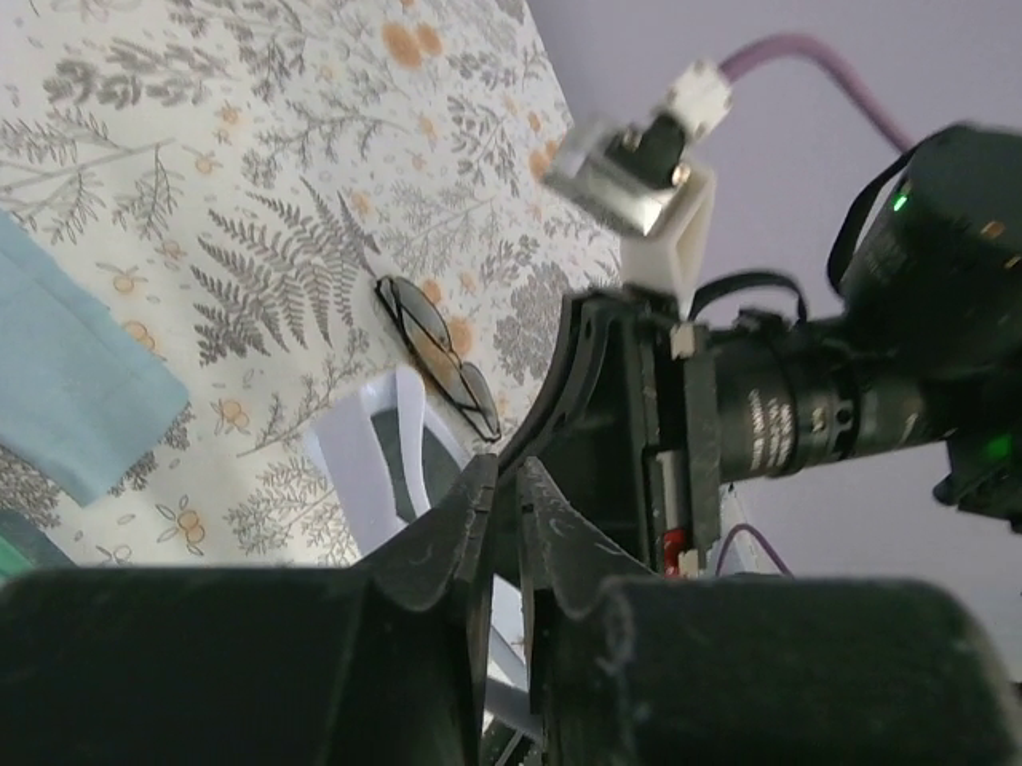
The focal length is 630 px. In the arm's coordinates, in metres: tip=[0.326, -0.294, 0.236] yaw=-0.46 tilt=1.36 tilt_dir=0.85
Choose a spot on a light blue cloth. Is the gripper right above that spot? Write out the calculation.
Light blue cloth: pixel (90, 399)
Spot straight below the gripper: (141, 543)
Offset right in the picture: about -0.036 m
Offset up in the picture: about 0.061 m
Picture right, in the arm's axes = (cos(yaw), sin(yaw)) = (cos(-0.46), sin(-0.46)) = (0.896, -0.444)
Picture up, in the arm's axes = (-sin(yaw), cos(yaw)) = (0.444, 0.896)
Move = offset right * picture right + offset up * picture up = -0.036 * (0.896, -0.444) + 0.061 * (0.444, 0.896) = (-0.005, 0.071) m
Goal = tip + move = (0.326, -0.294) + (-0.005, 0.071) = (0.321, -0.223) m
Length of the move = sqrt((-0.005)^2 + 0.071^2) = 0.071 m
Lined up (within 0.02 m)? 0.071 >= 0.02, so no
